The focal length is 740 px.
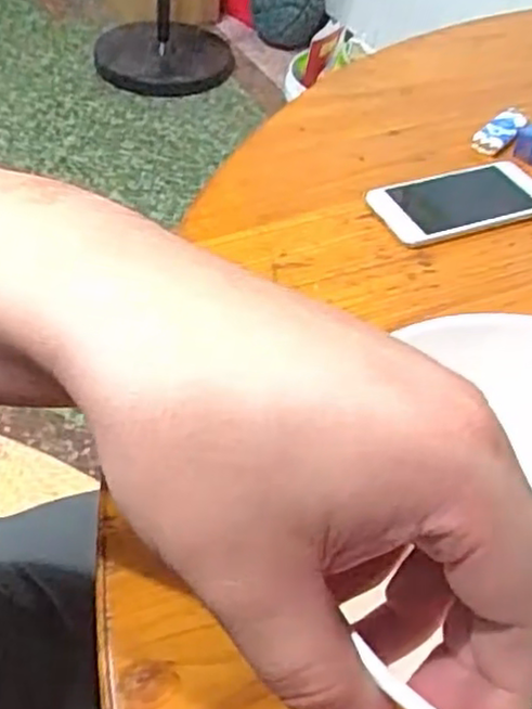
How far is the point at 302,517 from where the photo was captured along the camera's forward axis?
162 mm

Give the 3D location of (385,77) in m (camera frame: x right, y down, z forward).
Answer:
(0.107, -0.248, 0.678)

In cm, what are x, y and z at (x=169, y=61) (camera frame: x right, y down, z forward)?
(-29.2, -88.6, 229.4)

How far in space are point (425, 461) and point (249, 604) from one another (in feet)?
0.17

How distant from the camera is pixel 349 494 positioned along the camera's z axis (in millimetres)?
160

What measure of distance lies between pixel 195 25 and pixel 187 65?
0.23 meters

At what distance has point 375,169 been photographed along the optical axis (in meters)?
0.59

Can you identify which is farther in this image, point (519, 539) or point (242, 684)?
point (242, 684)

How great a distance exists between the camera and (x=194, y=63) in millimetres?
2319

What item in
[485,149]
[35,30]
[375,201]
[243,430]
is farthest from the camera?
[35,30]

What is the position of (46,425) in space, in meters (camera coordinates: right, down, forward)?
(-0.394, 0.128, 1.325)

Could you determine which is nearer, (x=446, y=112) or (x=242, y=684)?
(x=242, y=684)

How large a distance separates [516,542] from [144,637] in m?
0.20

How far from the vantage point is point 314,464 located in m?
0.16

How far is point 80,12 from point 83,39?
0.15 metres

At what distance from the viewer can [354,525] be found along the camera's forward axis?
16.2cm

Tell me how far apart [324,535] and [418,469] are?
2.6 centimetres

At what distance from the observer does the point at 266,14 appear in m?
2.30

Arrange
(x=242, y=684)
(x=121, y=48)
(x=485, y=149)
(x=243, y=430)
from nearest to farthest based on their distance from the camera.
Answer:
1. (x=243, y=430)
2. (x=242, y=684)
3. (x=485, y=149)
4. (x=121, y=48)

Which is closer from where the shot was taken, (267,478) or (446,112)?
(267,478)

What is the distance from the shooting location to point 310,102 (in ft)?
2.17

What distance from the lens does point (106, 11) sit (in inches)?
99.08

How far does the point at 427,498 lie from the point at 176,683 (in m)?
0.20
